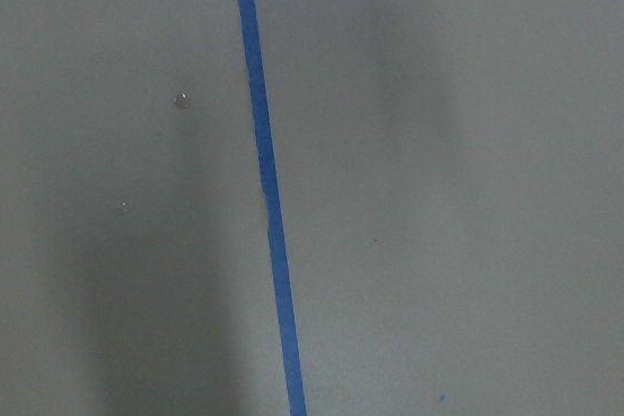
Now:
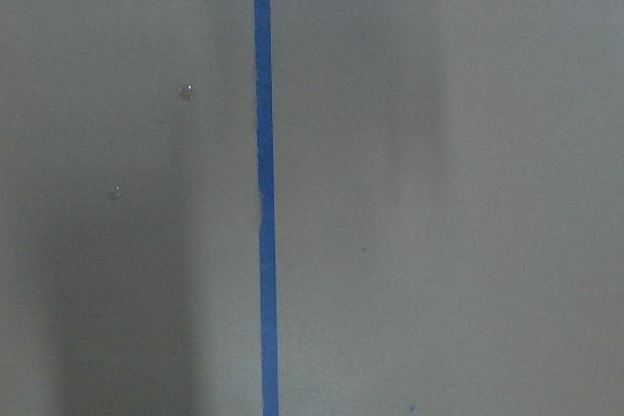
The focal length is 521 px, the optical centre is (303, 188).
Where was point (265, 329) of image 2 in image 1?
[284, 330]
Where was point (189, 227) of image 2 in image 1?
[197, 235]
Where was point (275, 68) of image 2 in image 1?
[267, 66]
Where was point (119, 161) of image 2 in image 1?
[122, 176]
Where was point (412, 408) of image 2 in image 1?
[441, 398]
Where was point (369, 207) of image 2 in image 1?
[376, 197]
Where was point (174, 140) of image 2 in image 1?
[174, 150]
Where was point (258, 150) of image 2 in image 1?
[259, 151]
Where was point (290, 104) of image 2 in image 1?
[285, 101]
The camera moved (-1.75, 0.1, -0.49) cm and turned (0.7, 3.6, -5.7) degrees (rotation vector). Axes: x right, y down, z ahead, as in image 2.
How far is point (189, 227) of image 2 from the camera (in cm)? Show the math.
In image 1: (197, 235)
Lens distortion: small
Corrected for the turn = (197, 235) rotated by (-0.7, -3.6, 5.7) degrees = (158, 230)
Parallax in x = 158 - 189 = -31 px
Pixels from centre = 158 - 303 = -145 px
Depth = (focal length · move right - pixels from centre · move ahead) / parallax = (521 · (-1.75) - (-145) · (-0.49)) / (-31) = (-911.75 - 71.05) / (-31) = -982.8 / (-31) = 31.7 cm
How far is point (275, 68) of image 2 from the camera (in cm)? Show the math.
In image 1: (267, 66)
Lens distortion: small
Corrected for the turn = (267, 66) rotated by (-0.7, -3.6, 5.7) degrees = (246, 67)
Parallax in x = 246 - 275 = -29 px
Pixels from centre = 246 - 303 = -57 px
Depth = (focal length · move right - pixels from centre · move ahead) / parallax = (521 · (-1.75) - (-57) · (-0.49)) / (-29) = (-911.75 - 27.93) / (-29) = -939.68 / (-29) = 32.4 cm
